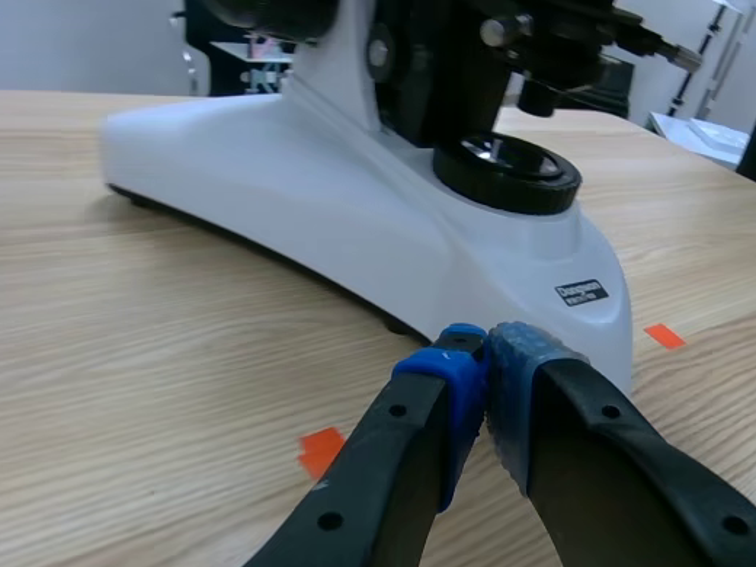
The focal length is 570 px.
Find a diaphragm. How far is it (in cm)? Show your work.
Pixel: (518, 172)
Endpoints: (434, 148), (573, 197)
Apparent size = √((573 - 434)² + (197 - 148)²) = 147 px
True size ≈ 6.0 cm
Depth = focal length · true size / apparent size = 570 · 6.0 / 147 = 23.3 cm
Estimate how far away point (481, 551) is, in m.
0.186
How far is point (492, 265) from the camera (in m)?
0.215
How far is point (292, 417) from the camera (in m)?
0.214
